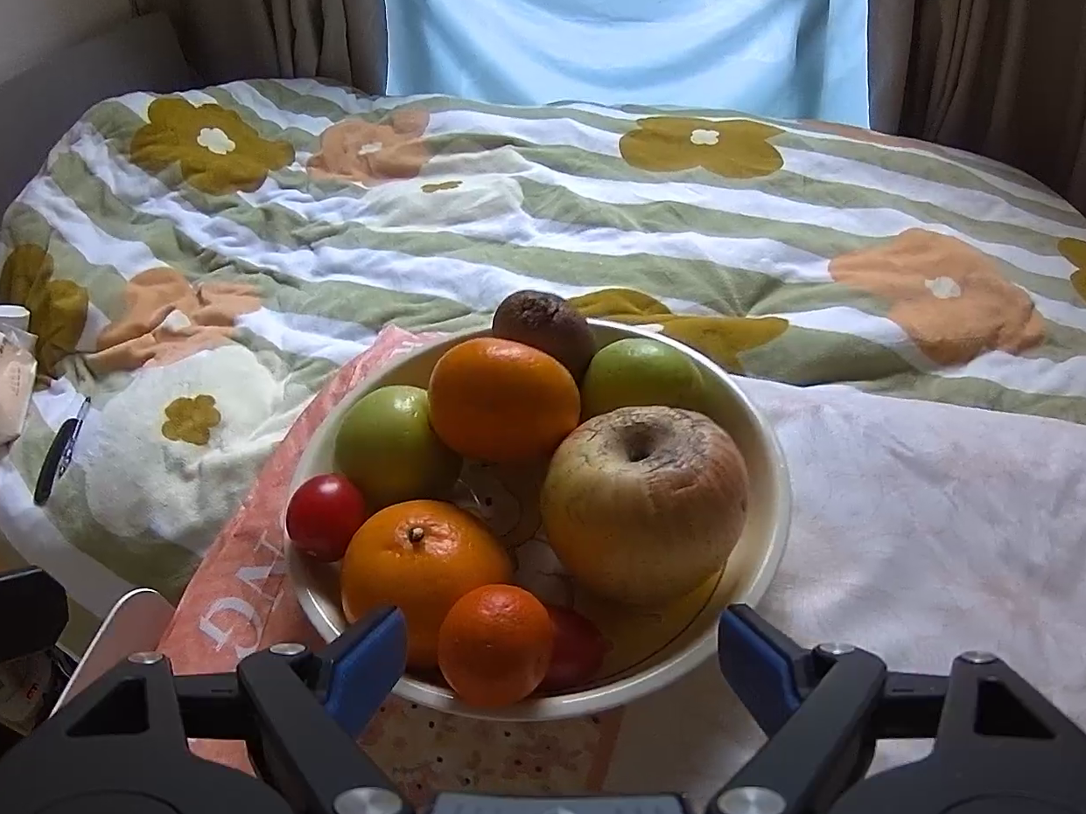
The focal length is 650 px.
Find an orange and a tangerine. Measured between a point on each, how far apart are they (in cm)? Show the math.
Orange: at (502, 403), depth: about 23.6 cm
Tangerine: at (497, 632), depth: about 18.8 cm
Gap in the image plane: about 7.2 cm
Depth gap = 23.6 - 18.8 = 4.8 cm
Straight-line distance = sqrt(gap in the image plane^2 + depth gap^2) = sqrt(7.2^2 + 4.8^2) = 8.7 cm
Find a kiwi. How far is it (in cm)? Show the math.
Pixel: (536, 320)
Edges: (501, 302), (594, 352)
Apparent size = sqrt((594 - 501)^2 + (352 - 302)^2) = 106 px
Real size: about 4.6 cm
Depth = focal length * real size / apparent size = 650 * 4.6 / 106 = 28.2 cm
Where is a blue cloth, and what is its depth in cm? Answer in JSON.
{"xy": [716, 17], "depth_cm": 119.2}
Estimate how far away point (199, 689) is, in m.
0.083
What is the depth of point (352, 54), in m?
1.313
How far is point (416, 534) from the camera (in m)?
0.213
